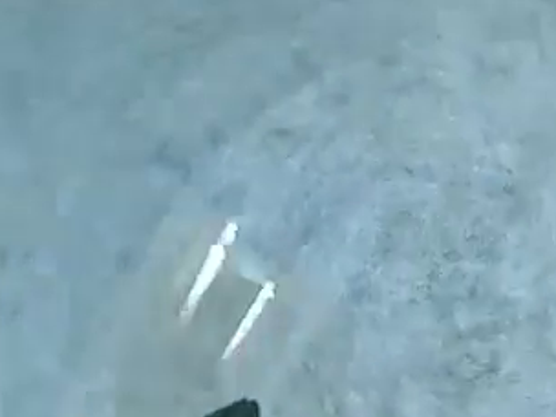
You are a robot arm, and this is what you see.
What's the camera depth reading for point [487, 374]? about 0.213m
Tell me how far into the scene point [200, 171] sits, measured from the camera. about 0.202m
Tell me how far into the scene point [511, 330] sits, measured from the camera. about 0.211m
Tell me the distance from the viewpoint to point [284, 207]. about 0.204m
What's the distance to point [39, 386] from the camera position? about 0.210m
Tell me the distance between the camera and point [507, 2]. about 0.198m
Find the depth of point [256, 158]. about 0.202m
